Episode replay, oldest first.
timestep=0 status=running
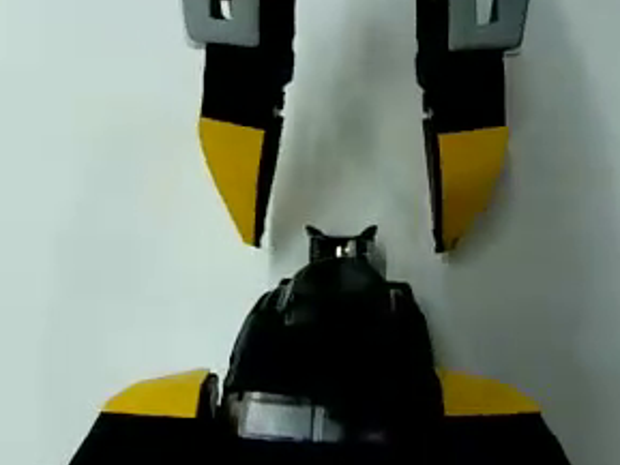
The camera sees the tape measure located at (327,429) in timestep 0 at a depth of 0.079m.
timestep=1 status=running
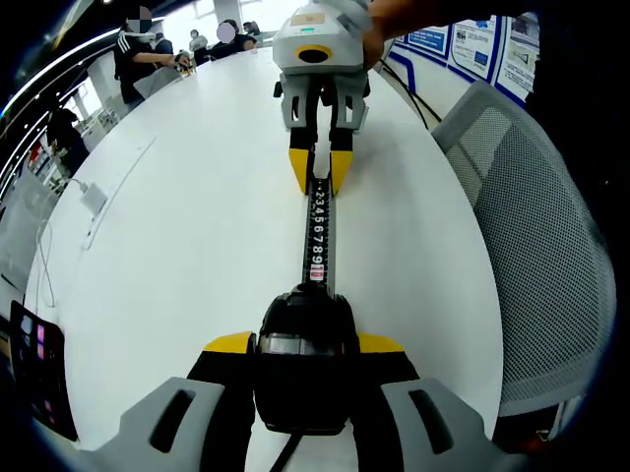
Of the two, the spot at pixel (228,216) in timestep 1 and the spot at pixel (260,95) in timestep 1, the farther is the spot at pixel (260,95) in timestep 1.
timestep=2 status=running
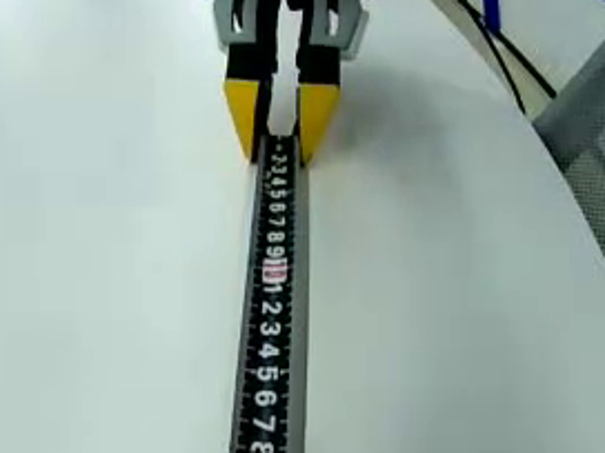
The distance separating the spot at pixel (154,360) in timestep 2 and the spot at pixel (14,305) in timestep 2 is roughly 0.086m.
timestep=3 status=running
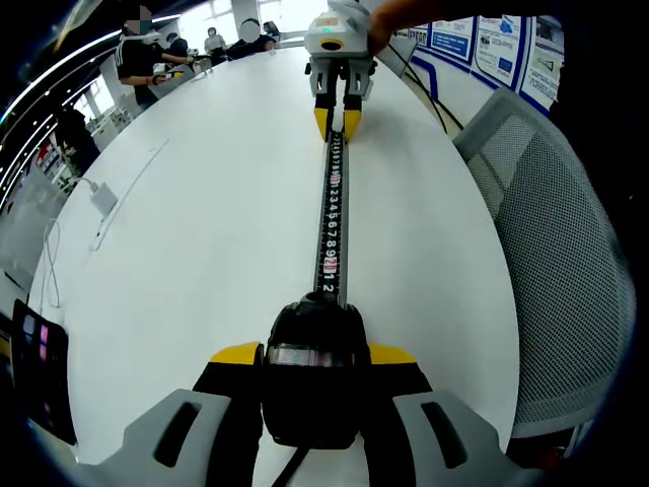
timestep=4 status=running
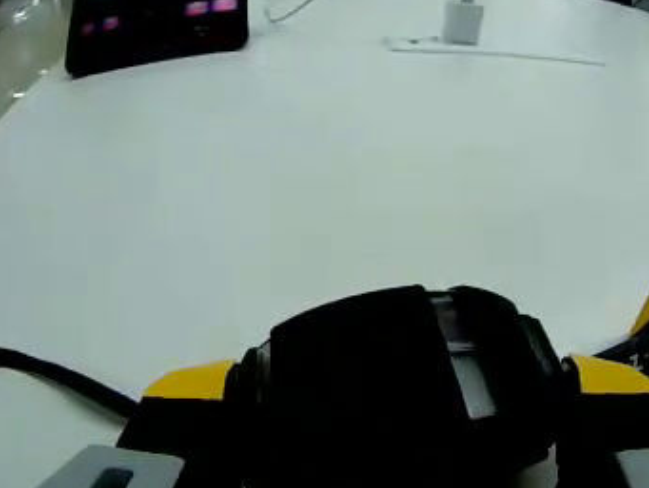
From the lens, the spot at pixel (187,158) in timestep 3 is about 0.300m away.
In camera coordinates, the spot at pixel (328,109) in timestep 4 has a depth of 0.307m.
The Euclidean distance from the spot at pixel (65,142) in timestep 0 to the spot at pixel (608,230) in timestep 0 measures 0.269m.
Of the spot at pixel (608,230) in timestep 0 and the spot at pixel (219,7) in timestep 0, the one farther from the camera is the spot at pixel (608,230) in timestep 0.
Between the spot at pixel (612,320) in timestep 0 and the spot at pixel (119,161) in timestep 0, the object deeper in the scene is the spot at pixel (119,161) in timestep 0.
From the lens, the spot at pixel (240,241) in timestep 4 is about 0.213m away.
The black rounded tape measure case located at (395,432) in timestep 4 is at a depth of 0.075m.
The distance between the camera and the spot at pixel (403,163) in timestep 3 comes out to 0.258m.
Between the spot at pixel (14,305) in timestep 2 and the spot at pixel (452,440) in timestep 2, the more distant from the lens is the spot at pixel (14,305) in timestep 2.
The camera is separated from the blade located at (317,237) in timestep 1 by 0.196m.
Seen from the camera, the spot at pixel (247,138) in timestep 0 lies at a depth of 0.138m.
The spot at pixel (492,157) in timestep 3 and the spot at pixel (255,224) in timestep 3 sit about 0.344m from each other.
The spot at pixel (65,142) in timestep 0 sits 0.210m from the camera.
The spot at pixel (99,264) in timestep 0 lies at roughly 0.187m from the camera.
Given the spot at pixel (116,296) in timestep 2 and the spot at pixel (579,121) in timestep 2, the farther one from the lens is the spot at pixel (579,121) in timestep 2.
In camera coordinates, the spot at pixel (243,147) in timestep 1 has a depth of 0.282m.
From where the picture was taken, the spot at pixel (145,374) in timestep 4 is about 0.159m away.
